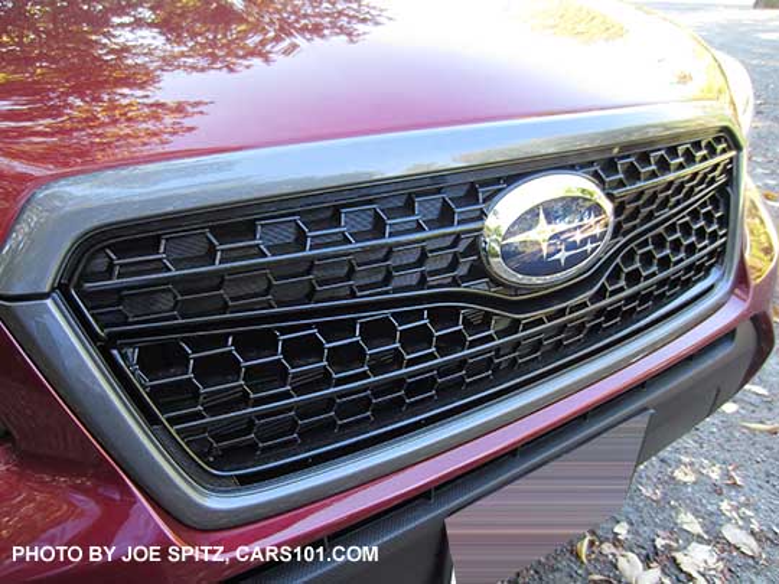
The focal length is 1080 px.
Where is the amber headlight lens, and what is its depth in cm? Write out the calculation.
Location: (758, 234)
Edge pixels: (750, 180), (762, 279)
Apparent size = √((762 − 750)² + (279 − 180)²) = 100 px
Actual size ≈ 9.7 cm
Distance from the camera = focal length × actual size ÷ apparent size = 1080 × 9.7 ÷ 100 = 104.8 cm
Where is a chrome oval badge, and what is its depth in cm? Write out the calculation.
Location: (547, 229)
Edge pixels: (485, 260), (608, 199)
Apparent size = √((608 − 485)² + (260 − 199)²) = 137 px
Actual size ≈ 10.3 cm
Distance from the camera = focal length × actual size ÷ apparent size = 1080 × 10.3 ÷ 137 = 81.2 cm
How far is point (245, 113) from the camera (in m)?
0.73
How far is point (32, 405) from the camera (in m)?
0.68
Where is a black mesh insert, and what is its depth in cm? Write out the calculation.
Location: (361, 320)
Edge pixels: (113, 361), (724, 234)
Apparent size = √((724 − 113)² + (361 − 234)²) = 624 px
Actual size ≈ 45.1 cm
Distance from the camera = focal length × actual size ÷ apparent size = 1080 × 45.1 ÷ 624 = 78.1 cm
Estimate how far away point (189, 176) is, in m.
0.69
